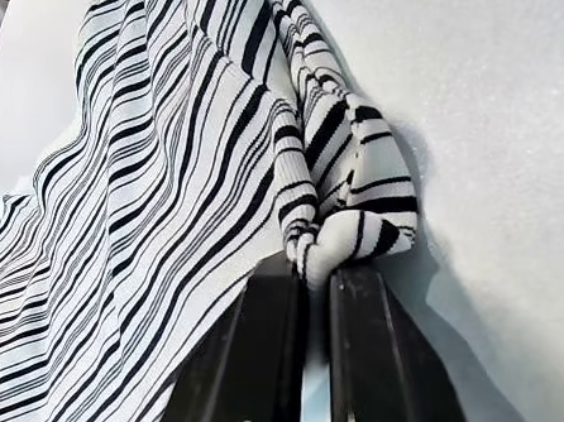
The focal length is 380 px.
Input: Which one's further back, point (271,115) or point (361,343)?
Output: Point (271,115)
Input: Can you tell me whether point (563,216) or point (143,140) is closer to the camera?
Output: Point (563,216)
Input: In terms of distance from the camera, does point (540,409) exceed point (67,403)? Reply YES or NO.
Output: NO
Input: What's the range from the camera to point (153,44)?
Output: 20 centimetres
